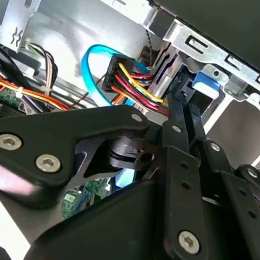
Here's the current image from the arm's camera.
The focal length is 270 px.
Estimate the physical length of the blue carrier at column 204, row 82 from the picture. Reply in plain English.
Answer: Somewhere around 0.6 inches.
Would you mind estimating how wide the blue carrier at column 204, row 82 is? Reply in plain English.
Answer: Maybe 0.4 inches.
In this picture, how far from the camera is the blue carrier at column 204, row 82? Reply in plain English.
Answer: 6.1 inches, roughly.
